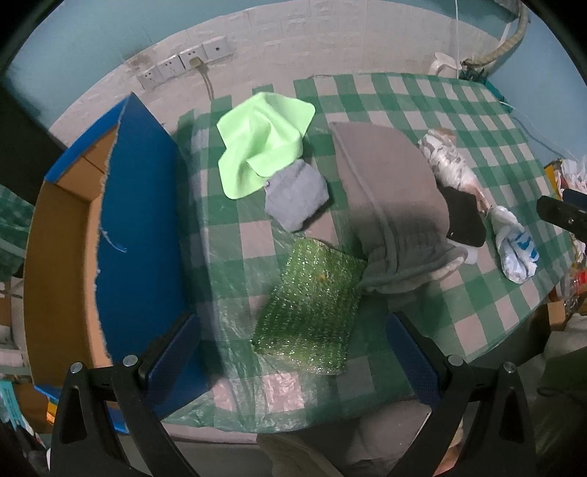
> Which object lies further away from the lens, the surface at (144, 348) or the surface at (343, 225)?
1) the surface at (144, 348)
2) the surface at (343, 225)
2) the surface at (343, 225)
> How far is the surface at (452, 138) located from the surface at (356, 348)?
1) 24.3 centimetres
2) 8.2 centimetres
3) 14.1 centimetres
1) 24.3 centimetres
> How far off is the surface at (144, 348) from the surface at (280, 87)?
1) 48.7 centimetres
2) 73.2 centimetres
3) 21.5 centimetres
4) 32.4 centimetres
4) 32.4 centimetres
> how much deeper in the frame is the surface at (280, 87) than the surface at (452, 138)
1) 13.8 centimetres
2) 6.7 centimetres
2) 6.7 centimetres
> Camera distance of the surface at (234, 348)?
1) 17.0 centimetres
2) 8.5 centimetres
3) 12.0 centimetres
1) 17.0 centimetres
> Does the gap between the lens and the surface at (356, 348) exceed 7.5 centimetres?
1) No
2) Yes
2) Yes
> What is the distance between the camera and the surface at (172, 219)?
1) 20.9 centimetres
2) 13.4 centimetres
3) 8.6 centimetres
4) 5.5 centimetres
1) 20.9 centimetres
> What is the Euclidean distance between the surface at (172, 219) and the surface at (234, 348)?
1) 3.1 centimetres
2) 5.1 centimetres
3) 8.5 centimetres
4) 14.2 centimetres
4) 14.2 centimetres
